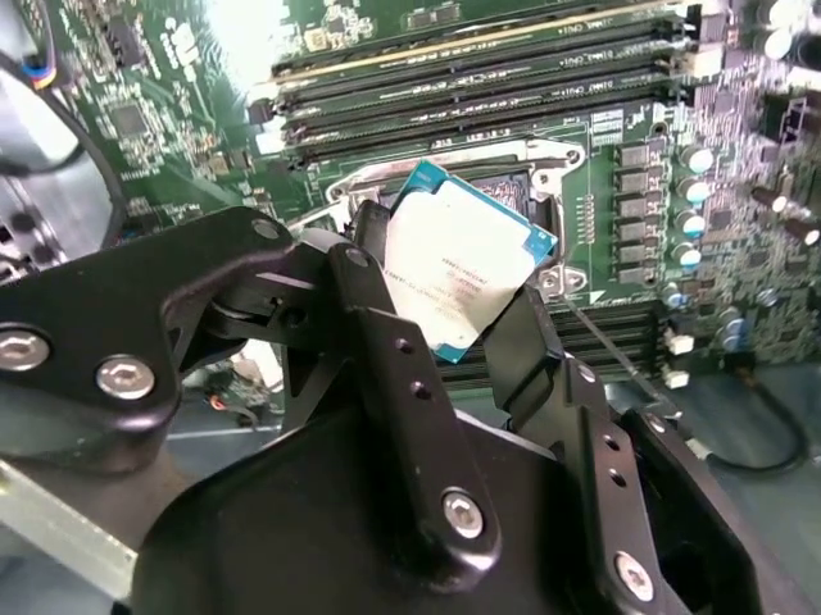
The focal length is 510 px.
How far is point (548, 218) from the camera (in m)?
0.209
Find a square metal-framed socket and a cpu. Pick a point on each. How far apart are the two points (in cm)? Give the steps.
Square metal-framed socket: pixel (544, 180), depth ≈ 19.6 cm
Cpu: pixel (462, 262), depth ≈ 15.1 cm
Difference in the image plane ≈ 5.1 cm
Depth difference = 19.6 − 15.1 = 4.5 cm
Straight-line distance = √(difference in the image plane² + depth difference²) = √(5.1² + 4.5²) = 6.8 cm
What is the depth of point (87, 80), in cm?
19.2
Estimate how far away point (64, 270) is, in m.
0.073
